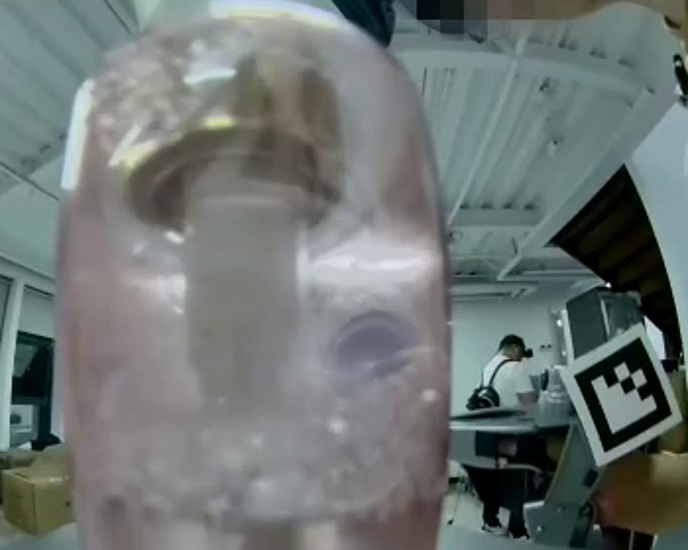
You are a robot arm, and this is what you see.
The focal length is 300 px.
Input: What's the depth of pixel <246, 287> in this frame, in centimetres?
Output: 7.6 centimetres.
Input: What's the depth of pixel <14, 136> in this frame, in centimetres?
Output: 128.2 centimetres.
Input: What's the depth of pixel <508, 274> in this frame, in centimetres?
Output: 400.5 centimetres.
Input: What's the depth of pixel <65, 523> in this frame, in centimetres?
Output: 107.6 centimetres.
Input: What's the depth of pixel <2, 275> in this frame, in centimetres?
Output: 209.4 centimetres.
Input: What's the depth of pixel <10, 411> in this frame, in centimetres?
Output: 179.0 centimetres.
